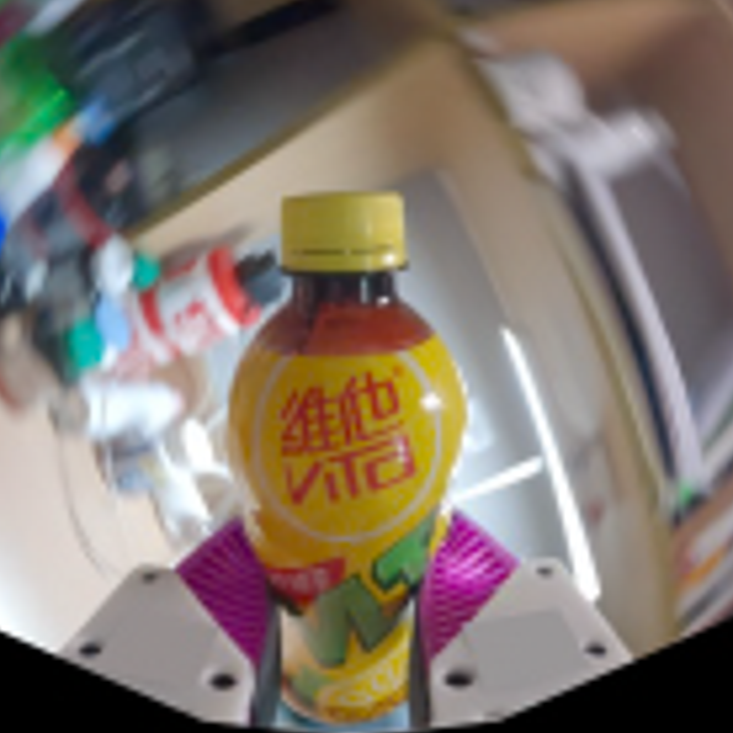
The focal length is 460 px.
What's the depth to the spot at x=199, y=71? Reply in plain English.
Seen from the camera, the spot at x=199, y=71 lies at a depth of 0.433 m.
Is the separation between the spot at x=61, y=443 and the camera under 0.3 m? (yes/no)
No
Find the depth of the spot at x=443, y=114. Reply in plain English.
Looking through the camera, the spot at x=443, y=114 is about 0.391 m away.
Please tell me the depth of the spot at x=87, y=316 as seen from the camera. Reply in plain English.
In this image, the depth of the spot at x=87, y=316 is roughly 0.315 m.
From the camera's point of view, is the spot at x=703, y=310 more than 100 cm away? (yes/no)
No
